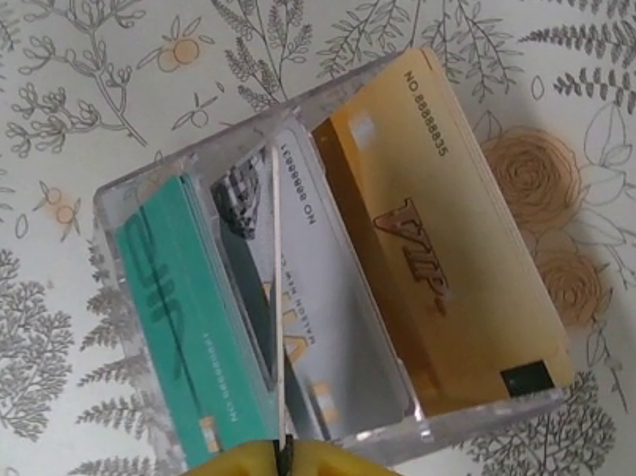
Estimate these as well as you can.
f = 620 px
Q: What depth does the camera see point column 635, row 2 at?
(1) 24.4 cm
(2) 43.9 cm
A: 1
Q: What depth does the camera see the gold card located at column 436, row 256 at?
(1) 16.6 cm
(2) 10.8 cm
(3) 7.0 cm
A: 1
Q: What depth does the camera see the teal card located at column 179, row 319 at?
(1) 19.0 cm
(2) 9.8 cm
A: 1
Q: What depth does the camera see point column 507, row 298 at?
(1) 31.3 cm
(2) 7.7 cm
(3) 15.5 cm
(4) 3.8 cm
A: 3
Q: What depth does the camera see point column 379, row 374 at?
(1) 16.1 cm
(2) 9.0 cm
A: 1
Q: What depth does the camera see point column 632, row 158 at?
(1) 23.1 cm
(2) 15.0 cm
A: 1
